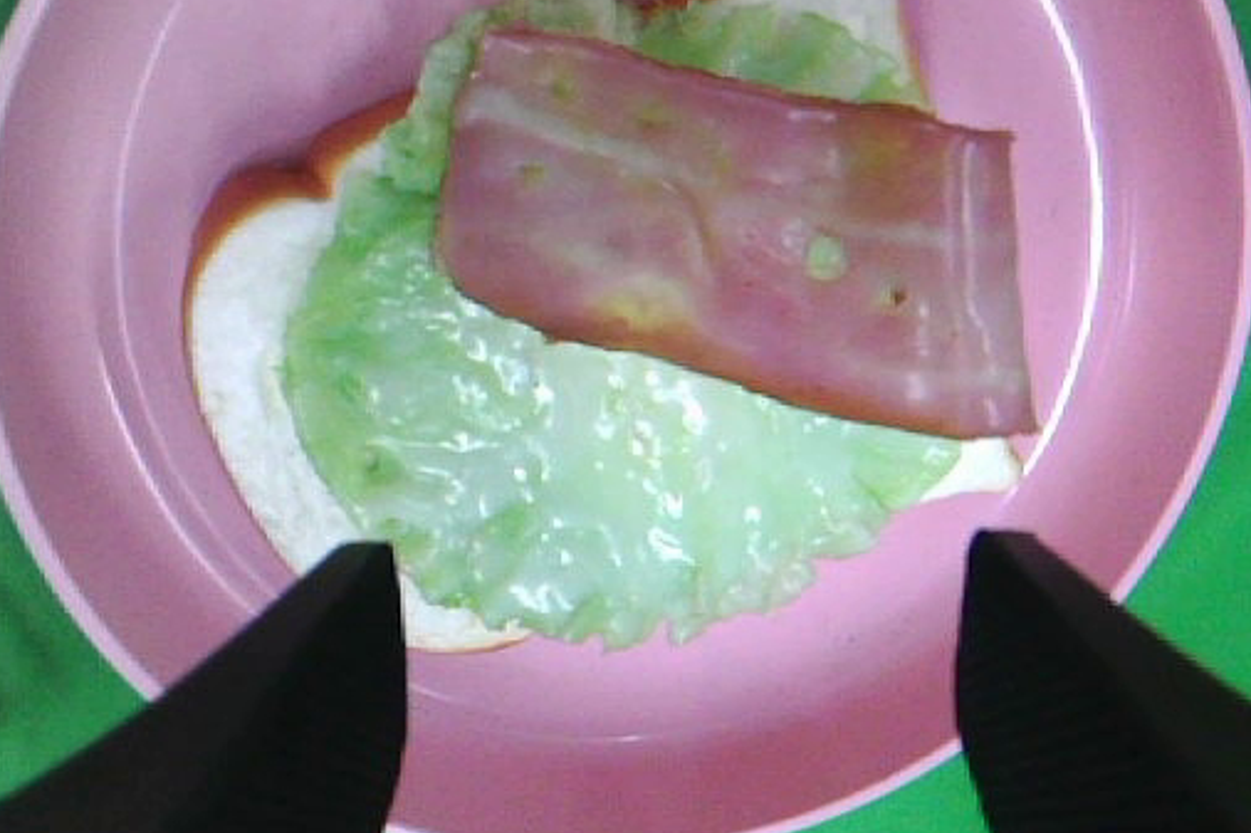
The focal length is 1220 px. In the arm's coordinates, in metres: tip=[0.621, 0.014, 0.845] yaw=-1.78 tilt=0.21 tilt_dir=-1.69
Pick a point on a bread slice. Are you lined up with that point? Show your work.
Bread slice: at (265, 359)
Where the gripper would land: (577, 365)
Error right in the image ≈ -0.047 m
Error up in the image ≈ -0.006 m
Image right, in the arm's axes = (cos(yaw), sin(yaw)) = (cos(-1.78), sin(-1.78)) = (-0.208, -0.978)
Image up, in the arm's axes = (-sin(yaw), cos(yaw)) = (0.978, -0.208)
Move = error right × image right + error up × image up = -0.047 × (-0.208, -0.978) + (-0.006) × (0.978, -0.208) = (0.004, 0.047) m
Target = tip + move = (0.621, 0.014) + (0.004, 0.047) = (0.625, 0.061) m
Distance to move = √(0.004² + 0.047²) = 0.047 m
Lined up (within 0.02 m)? 0.047 ≥ 0.02, so no
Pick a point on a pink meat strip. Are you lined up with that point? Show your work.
Pink meat strip: at (733, 236)
Where the gripper would land: (577, 365)
Error right in the image ≈ 0.021 m
Error up in the image ≈ 0.021 m
Image right, in the arm's axes = (cos(yaw), sin(yaw)) = (cos(-1.78), sin(-1.78)) = (-0.208, -0.978)
Image up, in the arm's axes = (-sin(yaw), cos(yaw)) = (0.978, -0.208)
Move = error right × image right + error up × image up = 0.021 × (-0.208, -0.978) + 0.021 × (0.978, -0.208) = (0.016, -0.025) m
Target = tip + move = (0.621, 0.014) + (0.016, -0.025) = (0.637, -0.011) m
Distance to move = √(0.016² + (-0.025)²) = 0.030 m
Lined up (within 0.02 m)? 0.030 ≥ 0.02, so no
